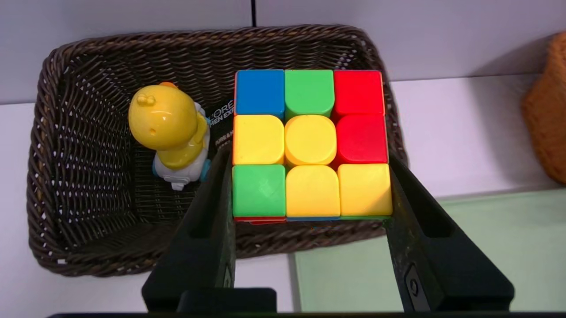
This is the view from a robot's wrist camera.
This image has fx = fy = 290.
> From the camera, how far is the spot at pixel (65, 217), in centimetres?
About 22.1 centimetres from the camera.
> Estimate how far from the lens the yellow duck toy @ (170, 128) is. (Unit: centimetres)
21.2 centimetres.
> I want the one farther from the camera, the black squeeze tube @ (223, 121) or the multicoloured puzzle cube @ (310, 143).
The black squeeze tube, by depth.
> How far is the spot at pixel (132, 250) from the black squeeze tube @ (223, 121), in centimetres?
I'd say 14.5 centimetres.
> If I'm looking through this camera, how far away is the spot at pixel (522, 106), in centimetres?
Maybe 37.7 centimetres.
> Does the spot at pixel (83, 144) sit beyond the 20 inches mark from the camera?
No
